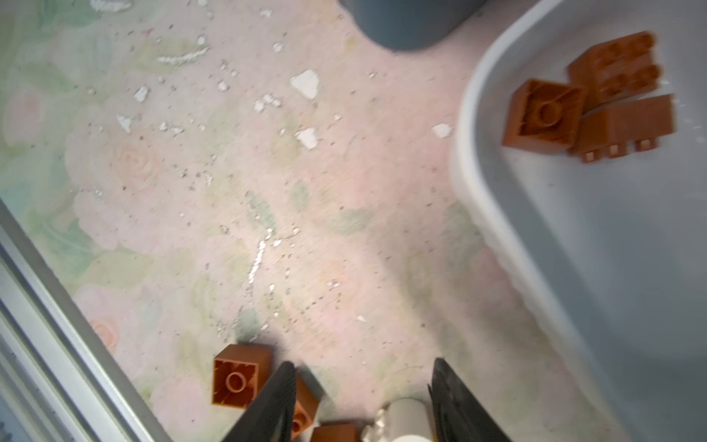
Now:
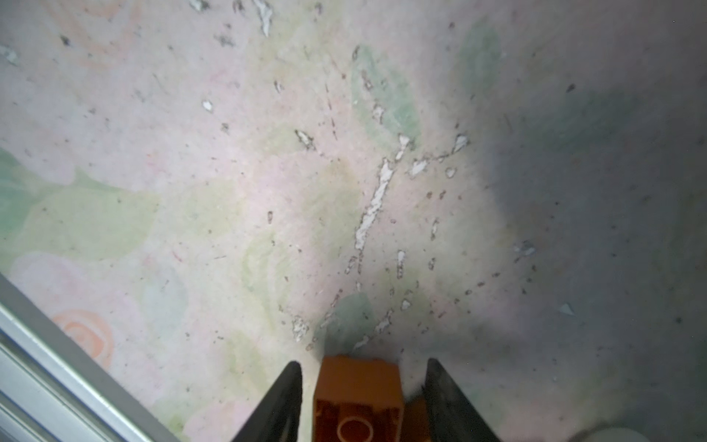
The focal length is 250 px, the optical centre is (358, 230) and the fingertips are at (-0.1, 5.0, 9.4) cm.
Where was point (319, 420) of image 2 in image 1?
[216, 373]
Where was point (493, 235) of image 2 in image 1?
[316, 276]
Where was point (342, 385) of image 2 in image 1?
[231, 353]
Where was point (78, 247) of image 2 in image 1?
[111, 281]
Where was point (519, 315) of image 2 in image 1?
[336, 322]
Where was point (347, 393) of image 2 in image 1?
[232, 356]
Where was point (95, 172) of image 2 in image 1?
[126, 244]
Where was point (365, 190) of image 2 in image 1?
[253, 253]
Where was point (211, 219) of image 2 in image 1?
[178, 267]
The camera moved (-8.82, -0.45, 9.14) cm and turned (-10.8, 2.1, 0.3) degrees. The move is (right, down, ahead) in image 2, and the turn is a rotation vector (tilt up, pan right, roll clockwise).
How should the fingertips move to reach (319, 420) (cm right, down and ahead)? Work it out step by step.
In image 1: (216, 373)
Lens distortion: small
With the camera's turn undone = (216, 373) rotated by (10.8, -2.1, -0.3) degrees = (217, 319)
Parallax in x = 217 - 319 = -102 px
Pixels from centre = 217 - 358 = -141 px
Depth = (focal length * move right - pixels from centre * move ahead) / parallax = (250 * (-8.82) - (-141) * 9.14) / (-102) = (-2205 - (-1288.74)) / (-102) = -916.26 / (-102) = 9.0 cm
Right of the camera ≈ -1.4 cm
Down from the camera ≈ 6.4 cm
From the fingertips = (right, down, depth) - fingertips = (-1.4, 6.4, 9.0) - (-0.1, 5.0, 9.4) = (-1.3, 1.4, -0.4) cm
Would the fingertips close on that exact spot? yes
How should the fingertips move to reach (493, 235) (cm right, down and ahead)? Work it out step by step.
In image 1: (316, 276)
Lens distortion: small
With the camera's turn undone = (316, 276) rotated by (10.8, -2.1, -0.3) degrees = (307, 229)
Parallax in x = 307 - 493 = -186 px
Pixels from centre = 307 - 358 = -51 px
Depth = (focal length * move right - pixels from centre * move ahead) / parallax = (250 * (-8.82) - (-51) * 9.14) / (-186) = (-2205 - (-466.14)) / (-186) = -1738.86 / (-186) = 9.3 cm
Right of the camera = (x - centre x) * depth / focal length = (493 - 358) * 9.3 / 250 = 5.0 cm
Down from the camera = (y - centre y) * depth / focal length = (235 - 230) * 9.3 / 250 = 0.2 cm
From the fingertips = (right, down, depth) - fingertips = (5.0, 0.2, 9.3) - (-0.1, 5.0, 9.4) = (5.1, -4.8, -0.1) cm
Would the fingertips close on that exact spot? no
